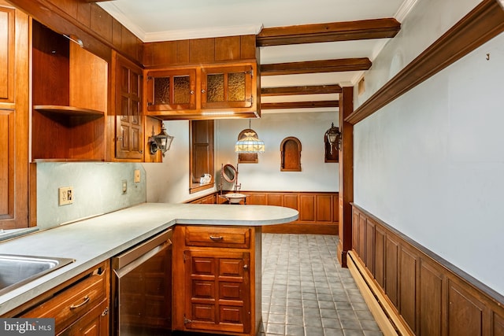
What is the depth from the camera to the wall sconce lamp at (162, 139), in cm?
254.1
